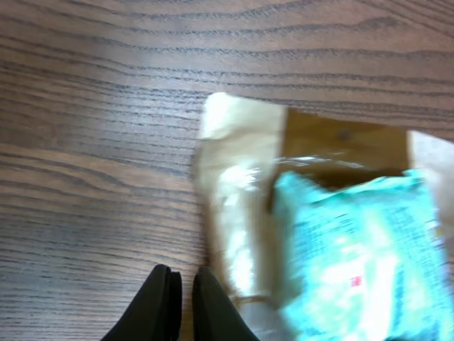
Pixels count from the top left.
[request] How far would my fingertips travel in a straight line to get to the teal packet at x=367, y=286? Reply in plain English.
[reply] The straight-line distance between the gripper tips and the teal packet at x=367, y=286 is 0.109m.
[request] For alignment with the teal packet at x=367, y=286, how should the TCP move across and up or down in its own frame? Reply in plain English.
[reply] Aligning the claw with the teal packet at x=367, y=286 in the end effector's frame takes 0.092m right and 0.043m down.
